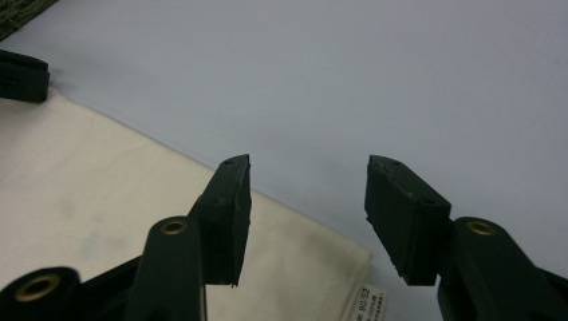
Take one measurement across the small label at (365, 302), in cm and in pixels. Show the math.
Physical size ≈ 1.5 cm
Edges: (351, 302), (386, 302)
Size in the image = 386 - 351 = 35 px
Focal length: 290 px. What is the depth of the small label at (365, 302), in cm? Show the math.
Depth = focal length * physical size / size in the image = 290 * 1.5 / 35 = 12.4 cm
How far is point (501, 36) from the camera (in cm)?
19.7
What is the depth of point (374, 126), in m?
0.17
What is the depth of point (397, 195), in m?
0.08
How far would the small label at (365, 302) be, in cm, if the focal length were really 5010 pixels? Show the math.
Depth = focal length * physical size / size in the image = 5010 * 1.5 / 35 = 214.7 cm
